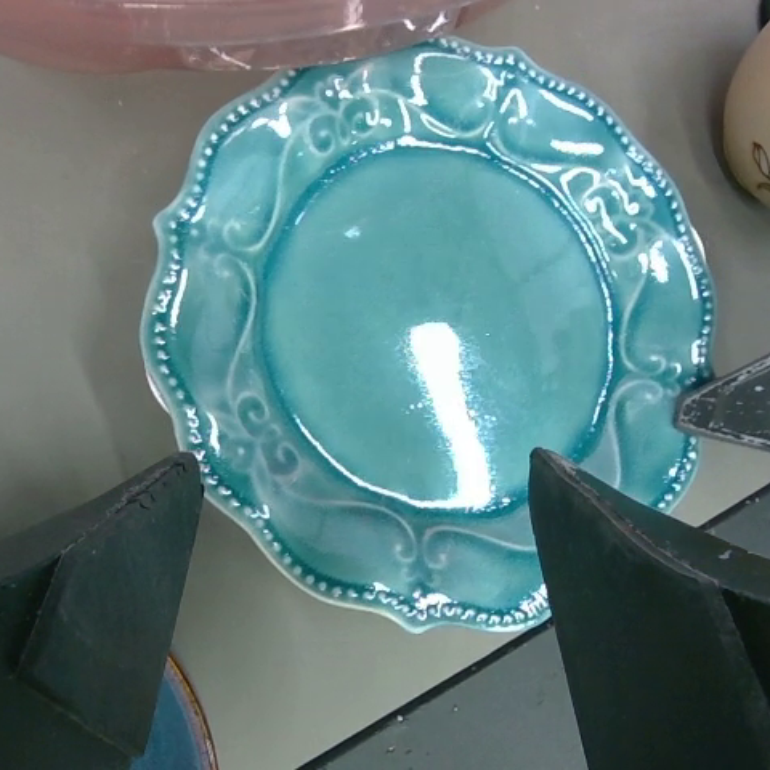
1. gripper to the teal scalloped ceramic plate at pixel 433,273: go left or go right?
right
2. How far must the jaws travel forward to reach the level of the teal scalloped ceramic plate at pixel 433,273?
95mm
